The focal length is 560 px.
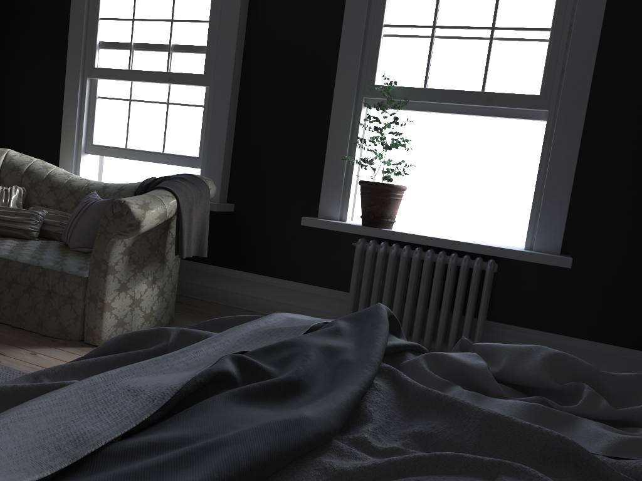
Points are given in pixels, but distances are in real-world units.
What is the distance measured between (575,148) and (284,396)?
3.33 m

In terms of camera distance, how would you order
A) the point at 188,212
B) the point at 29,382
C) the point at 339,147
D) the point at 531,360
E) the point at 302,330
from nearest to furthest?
the point at 29,382 → the point at 531,360 → the point at 302,330 → the point at 188,212 → the point at 339,147

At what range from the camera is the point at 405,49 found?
424 centimetres

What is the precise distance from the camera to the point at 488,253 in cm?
392

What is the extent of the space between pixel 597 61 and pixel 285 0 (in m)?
2.48

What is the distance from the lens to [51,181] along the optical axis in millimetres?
4839

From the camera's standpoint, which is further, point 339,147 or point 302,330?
point 339,147

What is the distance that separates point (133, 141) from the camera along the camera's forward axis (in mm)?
5263

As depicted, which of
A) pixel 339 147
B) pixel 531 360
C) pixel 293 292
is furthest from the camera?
pixel 293 292

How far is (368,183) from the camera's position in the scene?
415 centimetres

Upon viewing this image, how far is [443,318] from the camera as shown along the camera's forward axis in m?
3.97

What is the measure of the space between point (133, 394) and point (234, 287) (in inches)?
153

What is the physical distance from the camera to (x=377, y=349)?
58.9 inches

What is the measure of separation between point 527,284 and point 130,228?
2811mm

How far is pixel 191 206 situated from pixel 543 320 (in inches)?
105

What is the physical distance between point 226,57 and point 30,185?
2038 mm

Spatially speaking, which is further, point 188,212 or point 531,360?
point 188,212

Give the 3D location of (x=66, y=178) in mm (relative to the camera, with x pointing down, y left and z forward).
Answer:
(-644, 2234, 4872)

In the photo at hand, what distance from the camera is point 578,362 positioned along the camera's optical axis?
4.82 ft

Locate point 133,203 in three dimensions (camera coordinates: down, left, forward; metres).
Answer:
(-0.29, 1.12, 3.32)

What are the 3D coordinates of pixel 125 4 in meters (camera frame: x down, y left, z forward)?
(-2.28, 1.80, 5.13)

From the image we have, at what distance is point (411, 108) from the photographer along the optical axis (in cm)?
428

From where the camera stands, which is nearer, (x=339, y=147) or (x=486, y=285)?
(x=486, y=285)
